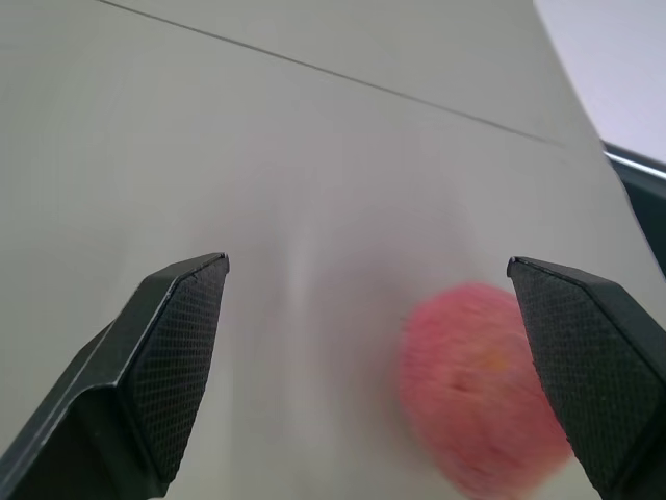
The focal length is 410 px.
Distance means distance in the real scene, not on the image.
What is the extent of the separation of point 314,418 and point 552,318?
8.1 cm

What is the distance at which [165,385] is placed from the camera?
67mm

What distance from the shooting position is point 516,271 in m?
0.100

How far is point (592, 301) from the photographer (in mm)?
69

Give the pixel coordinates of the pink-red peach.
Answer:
(484, 391)

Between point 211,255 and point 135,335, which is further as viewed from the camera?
point 211,255

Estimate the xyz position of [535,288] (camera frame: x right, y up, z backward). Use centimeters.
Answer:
(4.6, -0.9, -9.1)

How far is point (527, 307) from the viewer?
94mm

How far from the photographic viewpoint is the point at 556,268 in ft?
0.287

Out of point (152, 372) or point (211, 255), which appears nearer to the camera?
point (152, 372)

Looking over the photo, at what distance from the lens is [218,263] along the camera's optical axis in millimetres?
93

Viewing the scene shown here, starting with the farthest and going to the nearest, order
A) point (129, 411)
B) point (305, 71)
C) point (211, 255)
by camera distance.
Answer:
point (305, 71) > point (211, 255) > point (129, 411)

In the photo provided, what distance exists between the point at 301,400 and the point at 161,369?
7.8 centimetres

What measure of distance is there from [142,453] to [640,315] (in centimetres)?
8.2

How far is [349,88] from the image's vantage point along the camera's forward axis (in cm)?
25.4

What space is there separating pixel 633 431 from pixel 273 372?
0.101 meters

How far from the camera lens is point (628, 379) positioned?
6.2 centimetres

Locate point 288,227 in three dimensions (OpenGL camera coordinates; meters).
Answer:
(-0.017, 0.009, -0.177)
